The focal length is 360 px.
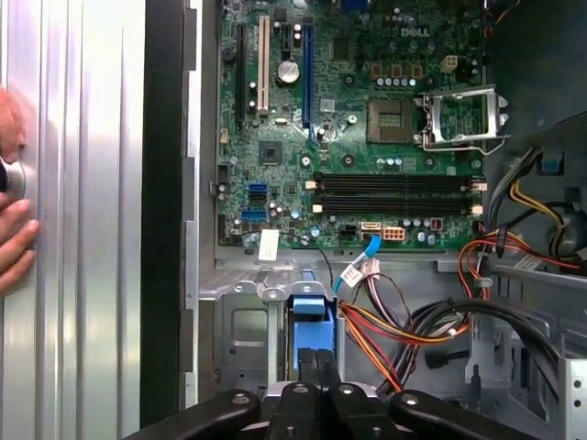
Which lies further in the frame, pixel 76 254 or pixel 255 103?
pixel 76 254

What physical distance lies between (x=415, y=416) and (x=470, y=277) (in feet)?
0.841

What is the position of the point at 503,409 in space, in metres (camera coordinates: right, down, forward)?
(0.176, 0.154, 0.300)

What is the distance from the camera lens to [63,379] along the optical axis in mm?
349

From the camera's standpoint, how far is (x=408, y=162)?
0.334 metres

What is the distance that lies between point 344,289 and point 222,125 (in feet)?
0.621

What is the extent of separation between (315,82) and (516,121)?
0.175 m

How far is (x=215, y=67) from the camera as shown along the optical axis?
32.5cm

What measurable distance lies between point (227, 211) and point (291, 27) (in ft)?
0.584

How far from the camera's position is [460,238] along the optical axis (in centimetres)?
33.3

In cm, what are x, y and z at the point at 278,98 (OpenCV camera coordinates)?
(-1.4, -11.6, 33.4)

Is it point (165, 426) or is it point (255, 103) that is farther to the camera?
point (255, 103)

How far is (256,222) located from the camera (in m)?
0.330

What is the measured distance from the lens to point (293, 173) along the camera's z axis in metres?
0.333

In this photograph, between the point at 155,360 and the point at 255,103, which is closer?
the point at 155,360

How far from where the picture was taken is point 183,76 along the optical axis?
0.179 meters

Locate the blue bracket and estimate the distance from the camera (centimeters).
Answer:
(309, 316), 19.3 centimeters

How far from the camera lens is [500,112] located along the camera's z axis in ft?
1.021
